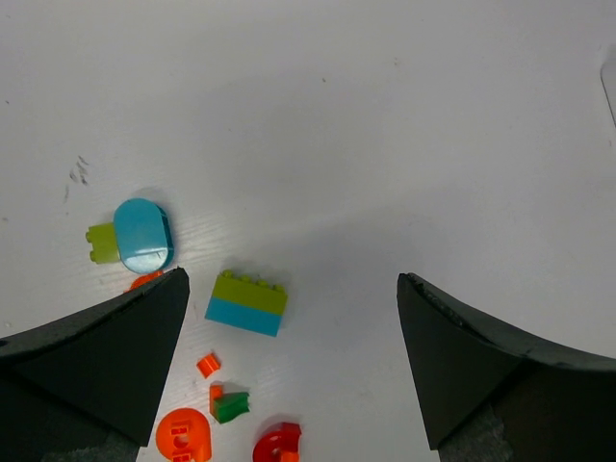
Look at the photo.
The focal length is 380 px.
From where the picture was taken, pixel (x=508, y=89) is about 41.6 cm away.
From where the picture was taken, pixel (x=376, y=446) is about 37.0 cm away.
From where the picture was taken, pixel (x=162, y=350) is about 12.4 cm away.
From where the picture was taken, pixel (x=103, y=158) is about 33.6 cm away.
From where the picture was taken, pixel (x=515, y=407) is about 6.8 cm away.
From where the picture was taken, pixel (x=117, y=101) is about 34.1 cm away.
